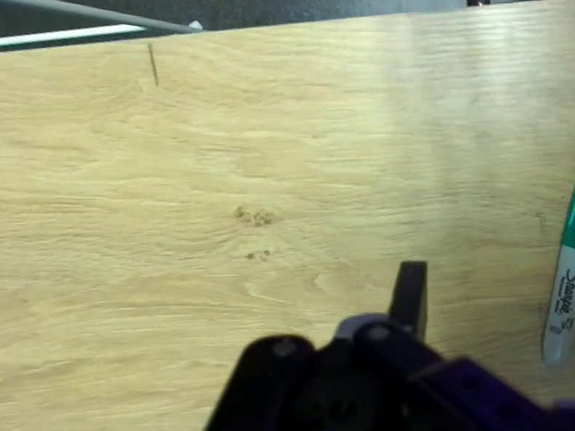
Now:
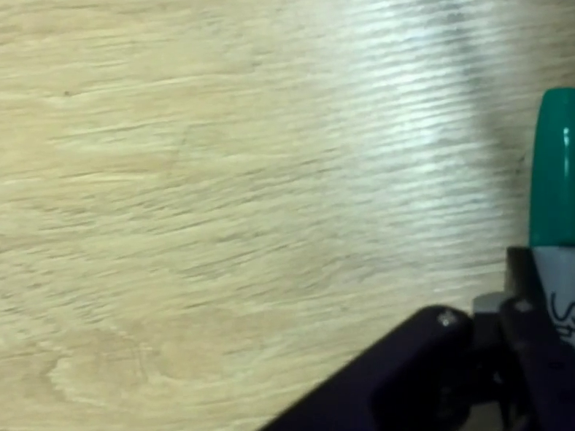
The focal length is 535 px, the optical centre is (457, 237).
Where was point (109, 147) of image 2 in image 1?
[341, 169]
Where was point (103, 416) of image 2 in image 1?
[343, 302]
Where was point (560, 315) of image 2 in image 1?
[569, 279]
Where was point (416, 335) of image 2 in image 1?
on the gripper
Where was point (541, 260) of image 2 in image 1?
[568, 257]
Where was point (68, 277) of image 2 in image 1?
[322, 235]
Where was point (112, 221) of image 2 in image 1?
[344, 209]
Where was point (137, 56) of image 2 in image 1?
[355, 118]
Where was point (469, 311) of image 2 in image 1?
[527, 268]
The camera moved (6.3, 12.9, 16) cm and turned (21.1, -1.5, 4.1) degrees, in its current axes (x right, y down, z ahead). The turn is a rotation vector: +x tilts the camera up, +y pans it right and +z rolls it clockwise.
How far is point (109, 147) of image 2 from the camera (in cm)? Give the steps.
In image 1: (341, 169)
Lens distortion: small
Corrected for the turn = (341, 169) rotated by (-21.1, 1.5, -4.1) degrees = (356, 377)
Disparity in x = 356 - 109 = 247 px
Pixels from centre = 356 - 457 = -101 px
Depth = (focal length * move right - pixels from centre * move ahead) / disparity = (535 * 6.3 - (-101) * 16) / 247 = (3370.5 - (-1616)) / 247 = 4986.5 / 247 = 20.2 cm
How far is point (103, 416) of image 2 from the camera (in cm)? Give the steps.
In image 1: (343, 302)
Lens distortion: small
Corrected for the turn = (343, 302) rotated by (-21.1, 1.5, -4.1) degrees = (357, 530)
Disparity in x = 357 - 103 = 254 px
Pixels from centre = 357 - 457 = -100 px
Depth = (focal length * move right - pixels from centre * move ahead) / disparity = (535 * 6.3 - (-100) * 16) / 254 = (3370.5 - (-1600)) / 254 = 4970.5 / 254 = 19.6 cm
